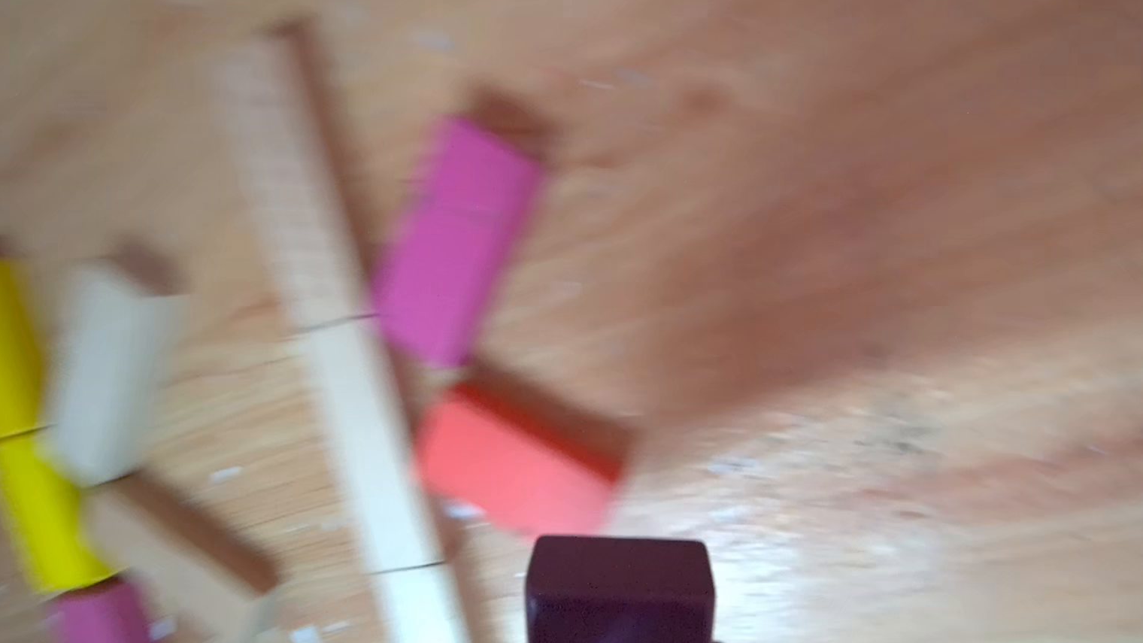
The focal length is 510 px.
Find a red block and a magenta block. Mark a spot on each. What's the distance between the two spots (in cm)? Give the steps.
Red block: at (538, 482), depth ~ 15.0 cm
Magenta block: at (452, 241), depth ~ 14.3 cm
Difference across the image ~ 6.9 cm
Depth difference = 15.0 - 14.3 = 0.7 cm
Straight-line distance = sqrt(difference across the image**2 + depth difference**2) = sqrt(6.9**2 + 0.7**2) = 6.9 cm
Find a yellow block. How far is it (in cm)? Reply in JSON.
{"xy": [36, 498], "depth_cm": 19.9}
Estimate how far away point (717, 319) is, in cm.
14.6
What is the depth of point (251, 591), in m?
0.186
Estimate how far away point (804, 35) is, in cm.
12.9
